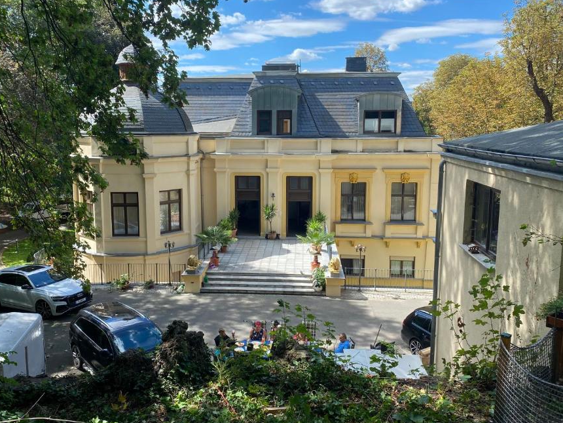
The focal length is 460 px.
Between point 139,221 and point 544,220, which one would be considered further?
point 139,221

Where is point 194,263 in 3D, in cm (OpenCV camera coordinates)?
(-351, 212, 1870)

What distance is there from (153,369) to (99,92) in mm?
4864

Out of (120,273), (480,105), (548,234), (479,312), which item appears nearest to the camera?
(548,234)

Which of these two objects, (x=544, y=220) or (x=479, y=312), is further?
(x=479, y=312)

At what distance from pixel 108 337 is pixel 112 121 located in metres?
5.55

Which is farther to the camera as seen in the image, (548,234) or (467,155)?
(467,155)

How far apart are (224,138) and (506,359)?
1973 centimetres

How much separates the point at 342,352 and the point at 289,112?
17.4 meters

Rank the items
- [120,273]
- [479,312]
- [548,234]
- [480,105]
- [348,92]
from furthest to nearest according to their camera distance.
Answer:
[480,105] → [348,92] → [120,273] → [479,312] → [548,234]

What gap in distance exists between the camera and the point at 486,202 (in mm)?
9471

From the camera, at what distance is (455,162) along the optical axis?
10521 mm

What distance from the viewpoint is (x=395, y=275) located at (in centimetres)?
2470

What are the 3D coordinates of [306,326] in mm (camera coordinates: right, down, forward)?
(357, 1680, 6855)

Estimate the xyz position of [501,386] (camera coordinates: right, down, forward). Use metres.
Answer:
(2.43, 1.93, 5.26)

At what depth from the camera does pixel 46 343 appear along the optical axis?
13.8 metres

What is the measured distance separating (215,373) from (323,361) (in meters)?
1.62

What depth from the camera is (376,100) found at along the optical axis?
2489 centimetres

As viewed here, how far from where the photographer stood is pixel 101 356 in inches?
443

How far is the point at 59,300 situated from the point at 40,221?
25.0 ft

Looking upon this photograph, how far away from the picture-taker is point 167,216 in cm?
2145

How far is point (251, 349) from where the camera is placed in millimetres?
8438

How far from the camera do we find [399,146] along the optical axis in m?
23.7
